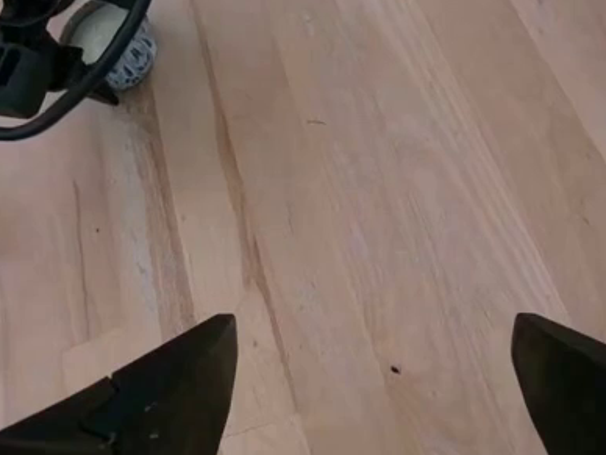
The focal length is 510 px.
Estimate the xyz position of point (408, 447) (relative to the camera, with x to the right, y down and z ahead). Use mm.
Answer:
(50, 105, 234)

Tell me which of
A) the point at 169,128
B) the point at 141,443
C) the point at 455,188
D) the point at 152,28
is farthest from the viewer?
the point at 152,28

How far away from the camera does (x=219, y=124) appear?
1.104 ft

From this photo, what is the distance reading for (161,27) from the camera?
38.6 cm

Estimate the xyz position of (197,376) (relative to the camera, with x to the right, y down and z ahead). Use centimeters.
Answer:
(-1.7, 2.4, 8.3)

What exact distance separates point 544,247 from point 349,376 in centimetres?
11.6

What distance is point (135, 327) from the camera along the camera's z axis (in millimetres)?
306

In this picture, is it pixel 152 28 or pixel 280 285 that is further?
pixel 152 28

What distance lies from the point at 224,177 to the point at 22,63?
12.1 centimetres

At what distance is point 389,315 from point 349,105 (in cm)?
13.0

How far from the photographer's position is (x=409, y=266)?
0.864ft

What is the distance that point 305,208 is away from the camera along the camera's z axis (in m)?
0.295

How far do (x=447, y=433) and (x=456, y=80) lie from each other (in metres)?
0.192

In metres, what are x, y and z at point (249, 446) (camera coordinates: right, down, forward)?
(-0.028, 0.114, 0.259)

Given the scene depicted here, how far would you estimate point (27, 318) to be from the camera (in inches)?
13.21

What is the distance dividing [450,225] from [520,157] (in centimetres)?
5.2

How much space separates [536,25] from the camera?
28.6 centimetres

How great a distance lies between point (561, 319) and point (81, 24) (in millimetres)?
341

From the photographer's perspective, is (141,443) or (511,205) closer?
(141,443)

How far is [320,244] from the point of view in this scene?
284mm

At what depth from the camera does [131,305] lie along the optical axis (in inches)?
12.28

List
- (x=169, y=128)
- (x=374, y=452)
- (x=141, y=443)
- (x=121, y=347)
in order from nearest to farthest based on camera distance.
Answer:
(x=141, y=443), (x=374, y=452), (x=121, y=347), (x=169, y=128)

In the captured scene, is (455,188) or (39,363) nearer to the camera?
(455,188)
